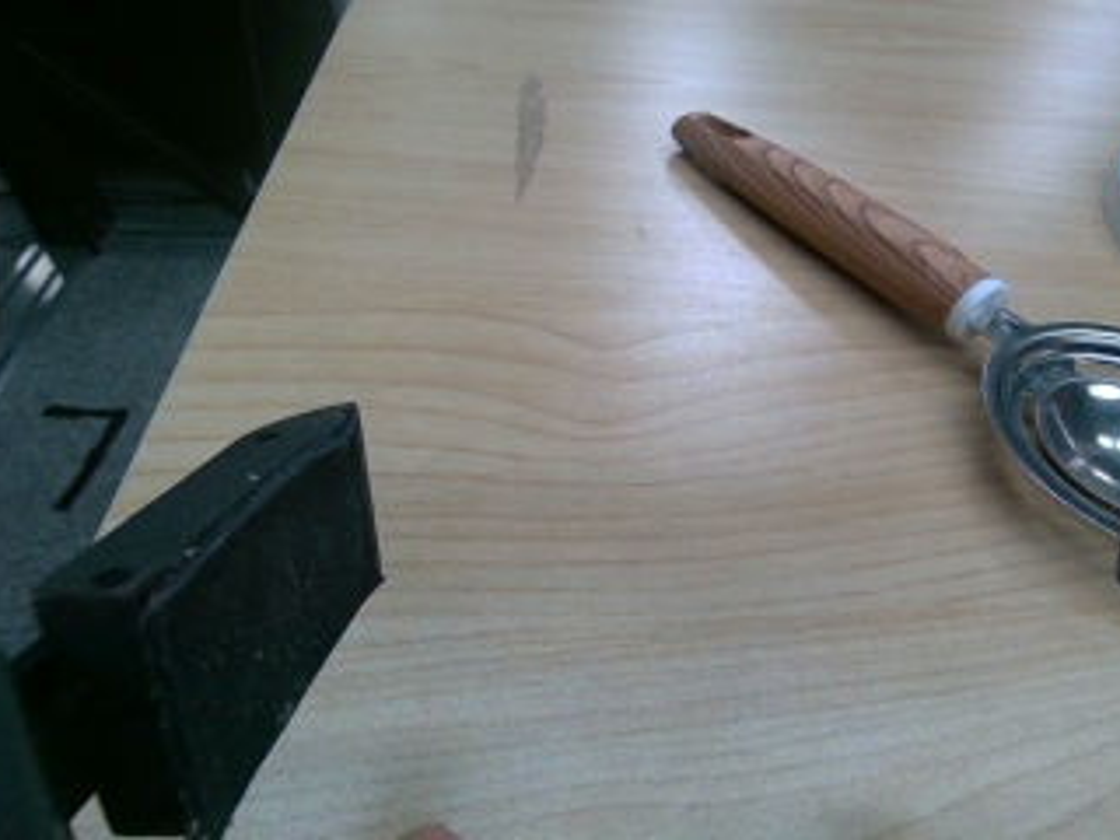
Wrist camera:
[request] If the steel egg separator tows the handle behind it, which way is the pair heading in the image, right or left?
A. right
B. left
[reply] A
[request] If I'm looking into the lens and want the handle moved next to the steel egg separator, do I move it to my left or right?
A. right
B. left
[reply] B
